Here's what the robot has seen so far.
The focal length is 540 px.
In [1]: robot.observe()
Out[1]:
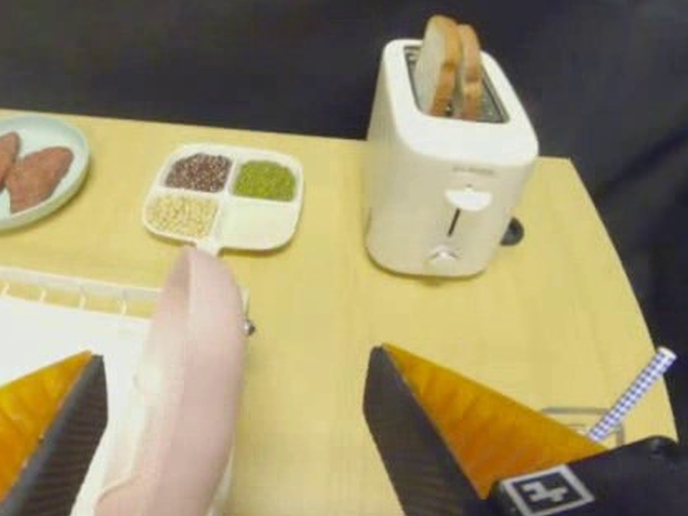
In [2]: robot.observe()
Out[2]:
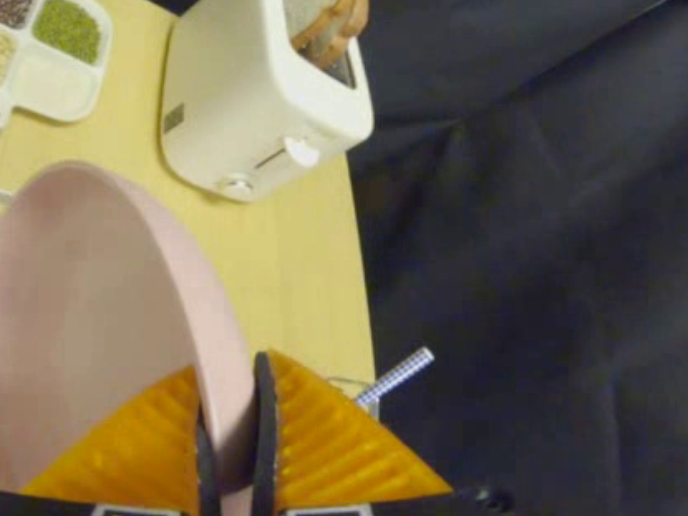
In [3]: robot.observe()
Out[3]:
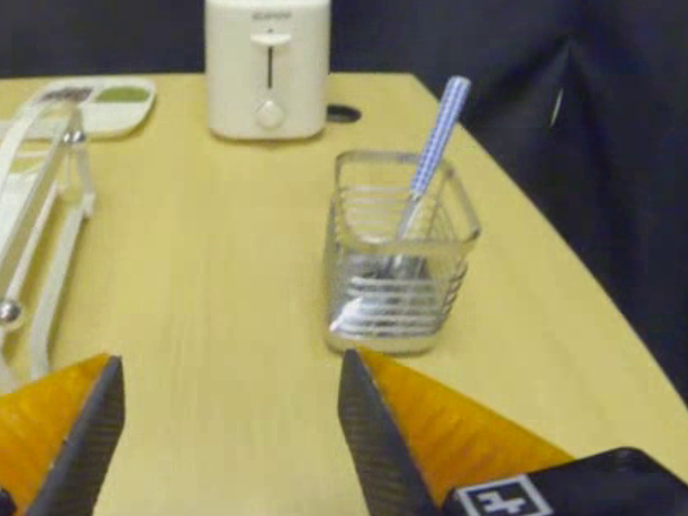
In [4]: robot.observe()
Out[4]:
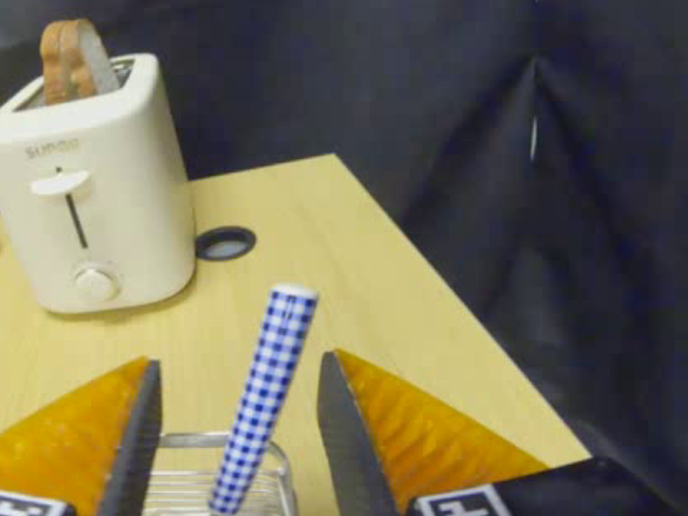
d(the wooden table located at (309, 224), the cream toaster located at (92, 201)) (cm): 19.9
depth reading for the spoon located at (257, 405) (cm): 13.0
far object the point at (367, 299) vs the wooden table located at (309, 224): wooden table located at (309, 224)
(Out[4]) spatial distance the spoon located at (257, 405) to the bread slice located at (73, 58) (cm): 32.3
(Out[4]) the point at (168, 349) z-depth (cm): 33.1
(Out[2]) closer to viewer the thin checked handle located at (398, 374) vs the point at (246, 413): point at (246, 413)
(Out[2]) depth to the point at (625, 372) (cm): 75.3
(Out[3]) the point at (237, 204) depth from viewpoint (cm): 44.6
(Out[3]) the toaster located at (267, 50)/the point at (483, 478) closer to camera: point at (483, 478)
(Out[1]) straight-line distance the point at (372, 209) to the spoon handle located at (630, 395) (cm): 31.2
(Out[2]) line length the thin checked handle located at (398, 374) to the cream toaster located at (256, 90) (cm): 26.7
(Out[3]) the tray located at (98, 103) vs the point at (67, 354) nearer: point at (67, 354)
